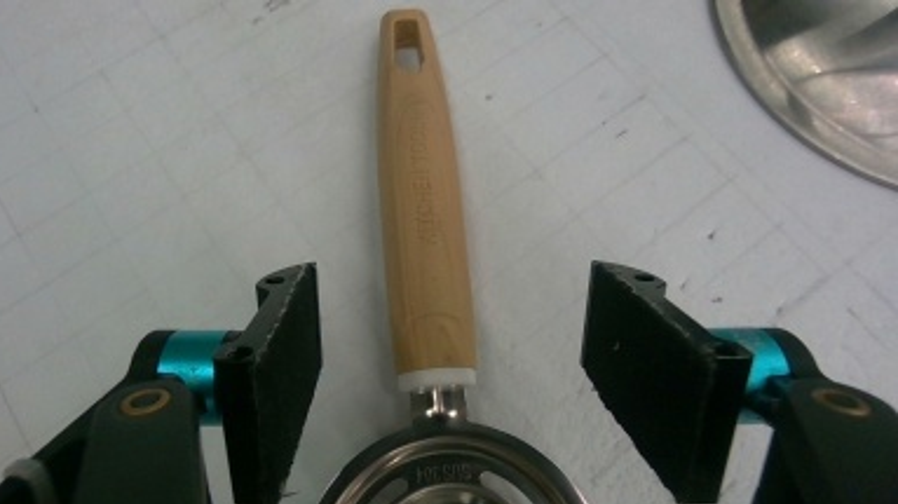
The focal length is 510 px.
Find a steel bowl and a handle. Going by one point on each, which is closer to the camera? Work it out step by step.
Steel bowl: at (833, 71), depth ≈ 16.4 cm
Handle: at (425, 212), depth ≈ 13.8 cm
Comparison: 13.8 < 16.4
Closer: handle
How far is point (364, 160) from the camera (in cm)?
16.1
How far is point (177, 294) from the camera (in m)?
0.15
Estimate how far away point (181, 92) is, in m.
0.17
